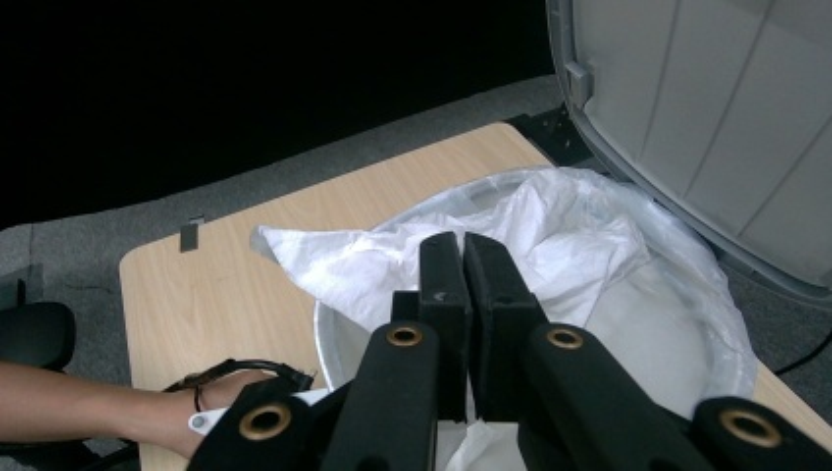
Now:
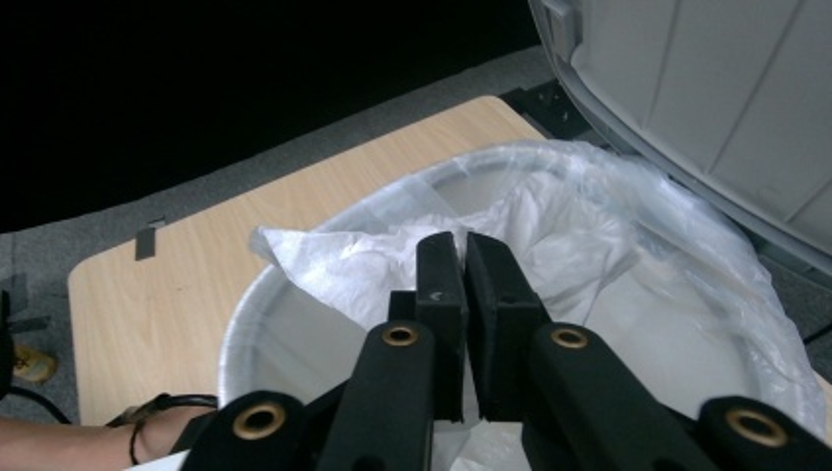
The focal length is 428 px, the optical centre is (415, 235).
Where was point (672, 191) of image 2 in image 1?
[655, 210]
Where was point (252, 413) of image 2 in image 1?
on the gripper
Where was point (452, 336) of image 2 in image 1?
on the gripper
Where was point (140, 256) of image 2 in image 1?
[184, 248]
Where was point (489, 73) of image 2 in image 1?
[497, 99]
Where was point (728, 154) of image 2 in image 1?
[696, 184]
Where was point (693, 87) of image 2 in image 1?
[672, 135]
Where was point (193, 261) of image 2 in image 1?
[232, 256]
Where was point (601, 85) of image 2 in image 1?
[606, 127]
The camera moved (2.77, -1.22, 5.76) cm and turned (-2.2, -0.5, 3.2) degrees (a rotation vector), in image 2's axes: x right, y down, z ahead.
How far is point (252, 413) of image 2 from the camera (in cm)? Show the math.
Same point in image 1: it moves with the camera, so can't triangulate
Estimated depth ≈ 5.7 cm
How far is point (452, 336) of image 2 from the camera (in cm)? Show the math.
Same point in image 1: it moves with the camera, so can't triangulate
Estimated depth ≈ 7.6 cm
